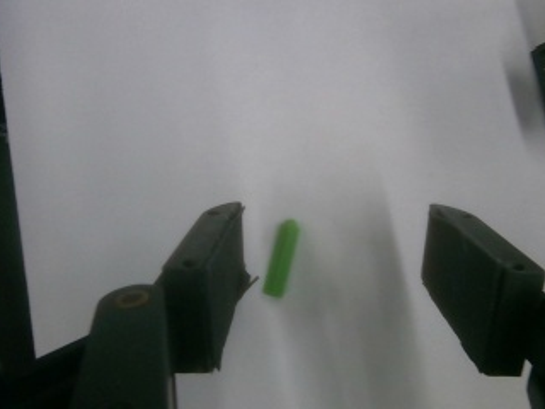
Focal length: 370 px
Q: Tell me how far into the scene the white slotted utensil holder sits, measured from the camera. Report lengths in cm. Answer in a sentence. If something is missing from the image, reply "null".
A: null
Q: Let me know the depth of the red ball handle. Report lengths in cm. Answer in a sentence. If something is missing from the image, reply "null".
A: null
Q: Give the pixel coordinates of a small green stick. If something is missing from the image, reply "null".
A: (281, 258)
